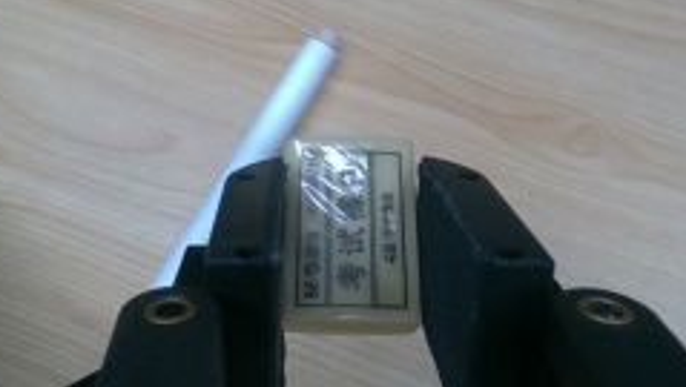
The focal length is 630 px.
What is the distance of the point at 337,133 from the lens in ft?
0.714

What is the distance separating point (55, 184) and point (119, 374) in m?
0.163

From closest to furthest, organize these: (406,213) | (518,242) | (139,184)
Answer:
1. (518,242)
2. (406,213)
3. (139,184)

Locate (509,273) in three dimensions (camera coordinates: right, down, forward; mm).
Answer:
(19, 9, 75)

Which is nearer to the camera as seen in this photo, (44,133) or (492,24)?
(44,133)

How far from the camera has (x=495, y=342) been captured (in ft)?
0.255

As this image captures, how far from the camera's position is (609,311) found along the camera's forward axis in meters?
0.075

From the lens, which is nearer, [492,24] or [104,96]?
[104,96]

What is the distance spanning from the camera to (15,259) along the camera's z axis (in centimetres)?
19.0

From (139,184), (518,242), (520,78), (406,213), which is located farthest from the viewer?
(520,78)

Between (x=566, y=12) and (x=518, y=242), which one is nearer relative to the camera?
(x=518, y=242)

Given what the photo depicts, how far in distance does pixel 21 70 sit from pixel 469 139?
0.548 ft

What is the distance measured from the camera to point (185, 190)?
205 mm

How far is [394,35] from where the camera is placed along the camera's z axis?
240mm

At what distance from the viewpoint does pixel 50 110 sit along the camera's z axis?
21.8 centimetres

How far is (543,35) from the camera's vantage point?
0.795ft

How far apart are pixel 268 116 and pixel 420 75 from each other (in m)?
0.061

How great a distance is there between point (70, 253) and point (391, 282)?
0.437ft

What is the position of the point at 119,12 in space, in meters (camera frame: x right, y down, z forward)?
(-0.089, -0.072, 0.241)

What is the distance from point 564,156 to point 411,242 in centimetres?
13.3

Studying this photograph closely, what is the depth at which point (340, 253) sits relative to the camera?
0.329 feet

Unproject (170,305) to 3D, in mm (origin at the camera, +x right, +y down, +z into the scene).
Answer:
(-20, 13, 73)
